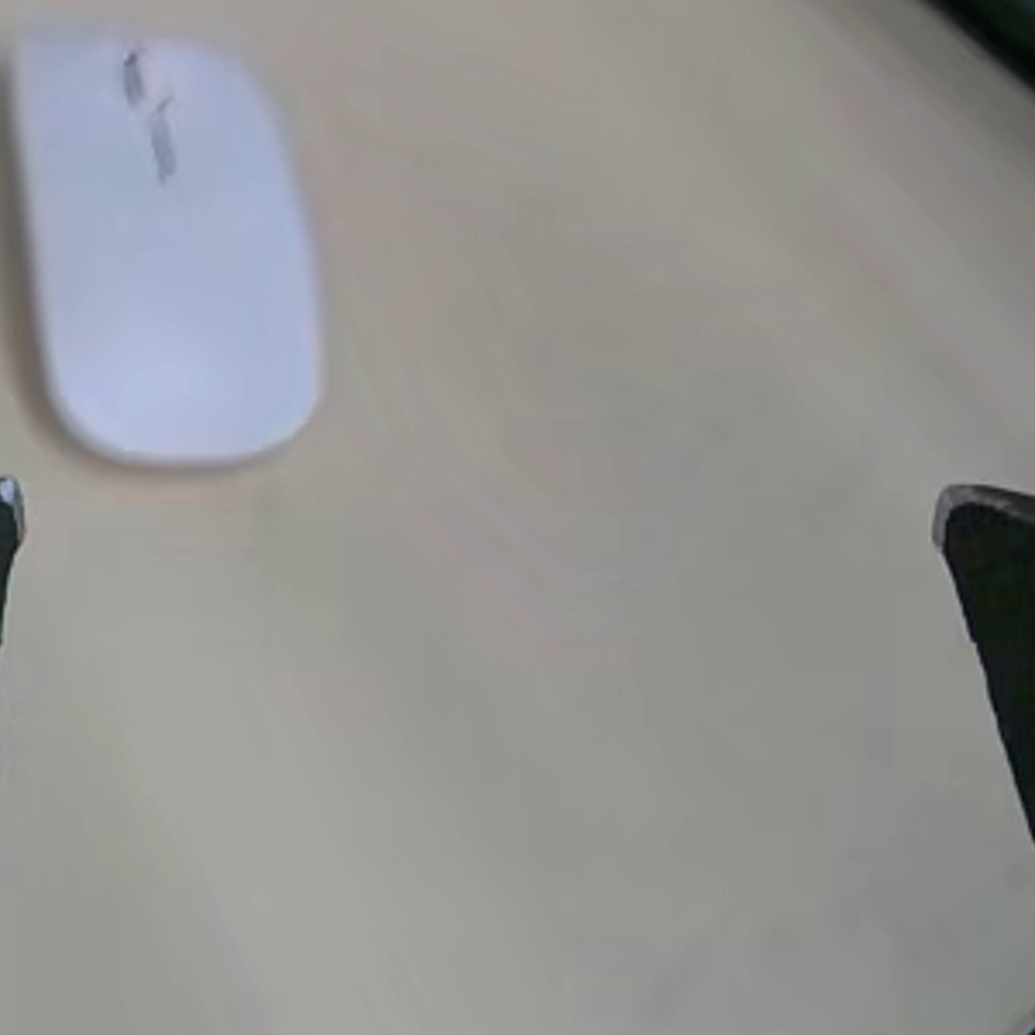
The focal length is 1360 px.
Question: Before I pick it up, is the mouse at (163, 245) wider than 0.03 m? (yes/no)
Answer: Yes.

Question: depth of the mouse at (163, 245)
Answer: 0.272 m.

